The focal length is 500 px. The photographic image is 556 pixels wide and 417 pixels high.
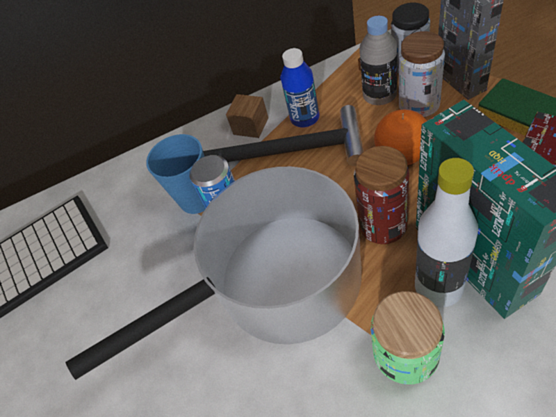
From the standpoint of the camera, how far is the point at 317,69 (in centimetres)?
93.0

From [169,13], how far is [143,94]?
0.188 meters

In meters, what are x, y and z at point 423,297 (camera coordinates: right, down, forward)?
(0.155, 0.094, 0.531)

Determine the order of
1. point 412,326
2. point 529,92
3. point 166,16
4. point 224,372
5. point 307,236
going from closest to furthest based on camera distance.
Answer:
point 412,326 → point 224,372 → point 307,236 → point 529,92 → point 166,16

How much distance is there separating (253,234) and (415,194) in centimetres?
24.4

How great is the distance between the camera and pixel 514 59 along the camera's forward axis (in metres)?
2.034

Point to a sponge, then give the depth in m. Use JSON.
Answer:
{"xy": [516, 105], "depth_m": 0.751}

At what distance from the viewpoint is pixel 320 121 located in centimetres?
84.8

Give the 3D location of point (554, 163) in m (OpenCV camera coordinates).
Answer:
(0.340, -0.055, 0.612)

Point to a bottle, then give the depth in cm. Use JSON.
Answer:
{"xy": [379, 62], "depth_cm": 77.3}

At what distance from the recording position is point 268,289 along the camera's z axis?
677mm

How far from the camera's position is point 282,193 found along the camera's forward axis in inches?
27.26

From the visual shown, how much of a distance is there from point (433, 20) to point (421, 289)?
1993 mm

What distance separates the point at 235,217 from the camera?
2.269 feet

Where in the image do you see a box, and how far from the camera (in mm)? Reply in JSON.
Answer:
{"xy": [496, 203], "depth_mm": 483}

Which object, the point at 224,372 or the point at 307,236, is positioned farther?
the point at 307,236

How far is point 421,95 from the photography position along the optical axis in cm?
76.6

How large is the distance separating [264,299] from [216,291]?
12.2 centimetres

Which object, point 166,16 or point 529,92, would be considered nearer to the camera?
point 529,92

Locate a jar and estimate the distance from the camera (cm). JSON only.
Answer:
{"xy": [407, 337], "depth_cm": 51.0}

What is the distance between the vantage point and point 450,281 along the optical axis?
1.856 ft
